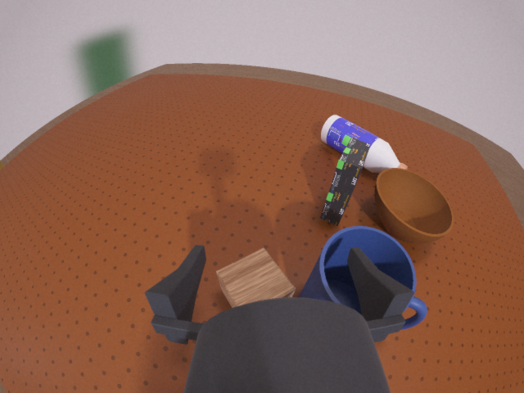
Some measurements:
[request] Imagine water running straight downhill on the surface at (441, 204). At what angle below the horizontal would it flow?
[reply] 74 degrees
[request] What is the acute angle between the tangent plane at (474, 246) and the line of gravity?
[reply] 90 degrees
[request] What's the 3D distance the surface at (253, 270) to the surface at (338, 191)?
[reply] 6 inches
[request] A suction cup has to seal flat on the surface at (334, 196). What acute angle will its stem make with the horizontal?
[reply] 0 degrees
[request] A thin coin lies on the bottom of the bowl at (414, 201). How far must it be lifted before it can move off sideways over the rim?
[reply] 2 inches
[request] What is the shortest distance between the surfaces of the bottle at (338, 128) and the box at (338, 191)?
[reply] 3 inches
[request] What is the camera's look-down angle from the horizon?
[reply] 45 degrees
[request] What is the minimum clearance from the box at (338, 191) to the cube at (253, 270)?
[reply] 4 inches
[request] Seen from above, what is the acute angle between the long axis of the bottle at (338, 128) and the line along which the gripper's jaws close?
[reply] 50 degrees
